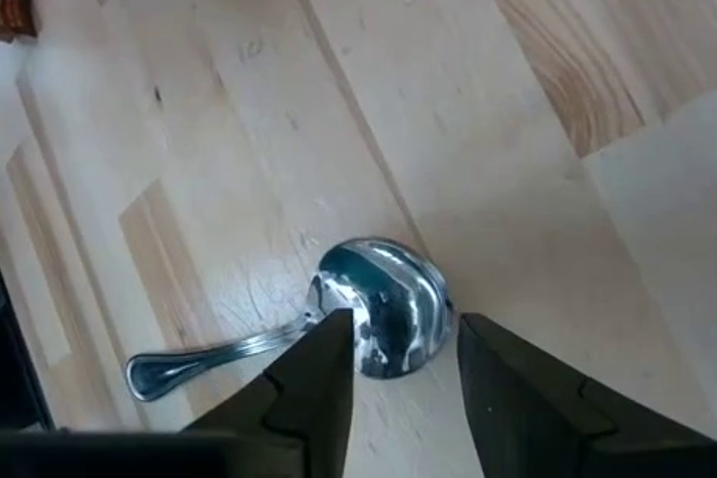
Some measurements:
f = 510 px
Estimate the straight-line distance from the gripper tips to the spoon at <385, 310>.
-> 2.1 centimetres
